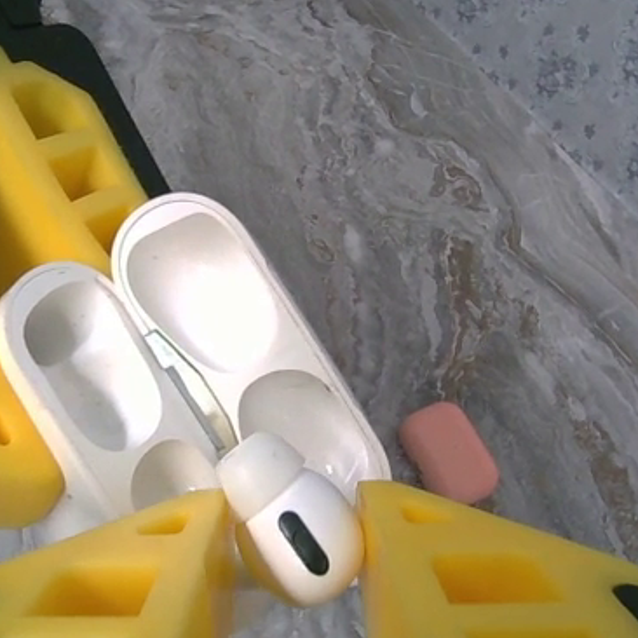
Say which is more distant from the camera: the white earbud at (295, 523) or the pink case at (448, 452).
(A) the pink case (B) the white earbud
Answer: A
What distance separates the white charging case at (171, 346) from the camera?
(A) 3.3 cm (B) 5.7 cm (C) 9.7 cm (D) 1.9 cm
Answer: C
Set the gripper width for the white earbud at (295, 523): how wide is it?
Answer: 1.5 cm
What is the longest dimension of the white earbud at (295, 523)?
(A) 4.3 cm (B) 2.2 cm
Answer: B
How far off is the white charging case at (171, 346) from the pink case at (448, 452)?
(A) 53.6 cm (B) 32.7 cm (C) 143.5 cm (D) 87.7 cm
Answer: B
